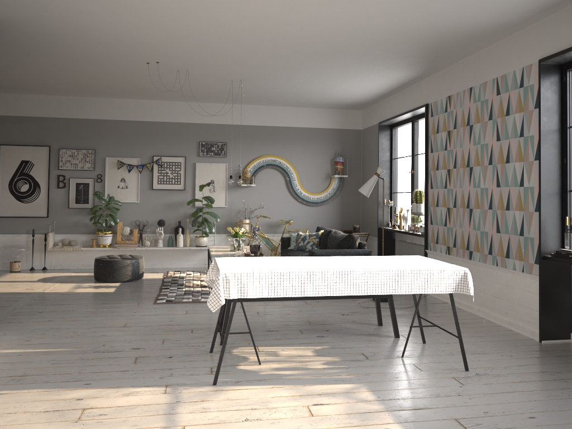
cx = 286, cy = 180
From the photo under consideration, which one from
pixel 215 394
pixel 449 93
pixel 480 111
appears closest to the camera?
pixel 215 394

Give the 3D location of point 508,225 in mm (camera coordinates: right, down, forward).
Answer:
(2288, 466, 5092)

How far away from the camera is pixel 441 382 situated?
11.5ft

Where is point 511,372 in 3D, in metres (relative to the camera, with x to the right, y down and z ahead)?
(1.71, 1.45, 3.73)

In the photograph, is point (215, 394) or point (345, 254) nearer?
point (215, 394)

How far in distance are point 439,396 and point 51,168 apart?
7519mm

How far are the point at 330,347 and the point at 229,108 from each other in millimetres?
5779

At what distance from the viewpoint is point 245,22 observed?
190 inches

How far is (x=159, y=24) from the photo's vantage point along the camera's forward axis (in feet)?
16.1

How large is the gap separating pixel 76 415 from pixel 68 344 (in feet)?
4.95

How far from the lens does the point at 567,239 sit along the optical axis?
441 centimetres

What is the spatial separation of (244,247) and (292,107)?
3043mm

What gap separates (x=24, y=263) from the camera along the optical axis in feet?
27.7

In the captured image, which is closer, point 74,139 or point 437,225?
point 437,225

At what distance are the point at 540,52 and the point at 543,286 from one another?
2.19 metres

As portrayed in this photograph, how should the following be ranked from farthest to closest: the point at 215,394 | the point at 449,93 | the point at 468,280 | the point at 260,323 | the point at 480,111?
the point at 449,93, the point at 480,111, the point at 260,323, the point at 468,280, the point at 215,394

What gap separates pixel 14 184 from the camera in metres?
8.42

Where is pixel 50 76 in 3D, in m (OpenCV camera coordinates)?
(-3.41, -1.51, 7.15)

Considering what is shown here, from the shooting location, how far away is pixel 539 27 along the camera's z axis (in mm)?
4685

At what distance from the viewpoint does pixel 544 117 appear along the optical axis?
4.60m

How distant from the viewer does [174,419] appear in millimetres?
2886

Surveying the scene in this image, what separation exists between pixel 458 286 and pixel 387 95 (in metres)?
4.98

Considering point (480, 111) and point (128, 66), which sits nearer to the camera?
point (480, 111)
